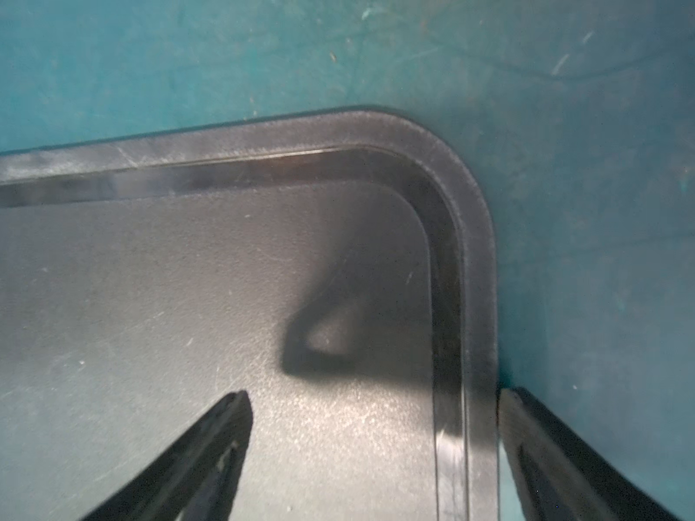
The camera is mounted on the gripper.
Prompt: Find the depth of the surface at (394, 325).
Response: The surface at (394, 325) appears at a camera distance of 9.8 cm.

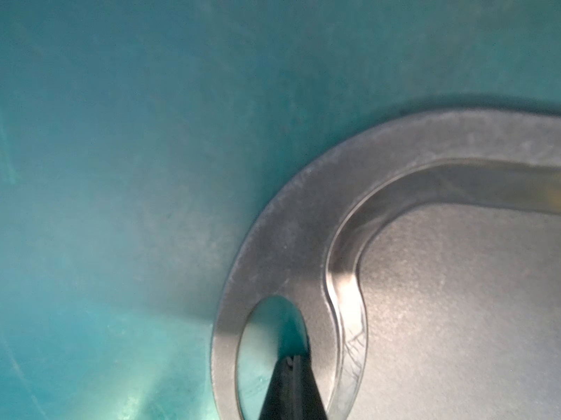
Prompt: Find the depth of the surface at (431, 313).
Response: The surface at (431, 313) appears at a camera distance of 8.3 cm.

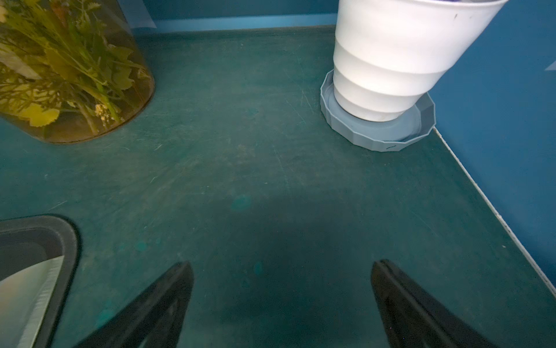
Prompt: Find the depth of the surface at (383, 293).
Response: The surface at (383, 293) appears at a camera distance of 8.9 cm.

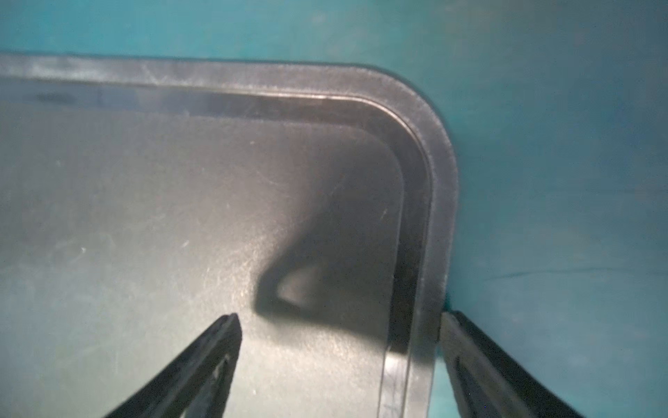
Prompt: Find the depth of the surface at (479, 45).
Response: The surface at (479, 45) appears at a camera distance of 8.4 cm.

